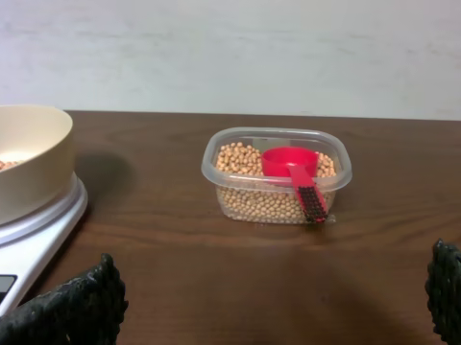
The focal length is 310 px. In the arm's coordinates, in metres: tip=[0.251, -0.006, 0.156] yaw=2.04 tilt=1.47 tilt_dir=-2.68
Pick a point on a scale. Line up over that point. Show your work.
Scale: pixel (11, 249)
Where the gripper would land: below the picture
Offset right in the picture ≈ -0.227 m
Offset up in the picture ≈ 0.139 m
Picture right, in the arm's axes = (cos(yaw), sin(yaw)) = (cos(2.04), sin(2.04)) = (-0.452, 0.892)
Picture up, in the arm's axes = (-sin(yaw), cos(yaw)) = (-0.892, -0.452)
Move = offset right × picture right + offset up × picture up = -0.227 × (-0.452, 0.892) + 0.139 × (-0.892, -0.452) = (-0.021, -0.265) m
Target = tip + move = (0.251, -0.006) + (-0.021, -0.265) = (0.230, -0.271) m
Distance to move = √((-0.021)² + (-0.265)²) = 0.266 m
Lined up to begin with (within 0.02 m)? 0.266 ≥ 0.02, so no
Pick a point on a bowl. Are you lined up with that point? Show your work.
Bowl: pixel (12, 133)
Where the gripper would land: below the picture
Offset right in the picture ≈ -0.291 m
Offset up in the picture ≈ 0.263 m
Picture right, in the arm's axes = (cos(yaw), sin(yaw)) = (cos(2.04), sin(2.04)) = (-0.452, 0.892)
Picture up, in the arm's axes = (-sin(yaw), cos(yaw)) = (-0.892, -0.452)
Move = offset right × picture right + offset up × picture up = -0.291 × (-0.452, 0.892) + 0.263 × (-0.892, -0.452) = (-0.103, -0.378) m
Target = tip + move = (0.251, -0.006) + (-0.103, -0.378) = (0.148, -0.384) m
Distance to move = √((-0.103)² + (-0.378)²) = 0.392 m
Lined up (within 0.02 m)? 0.392 ≥ 0.02, so no
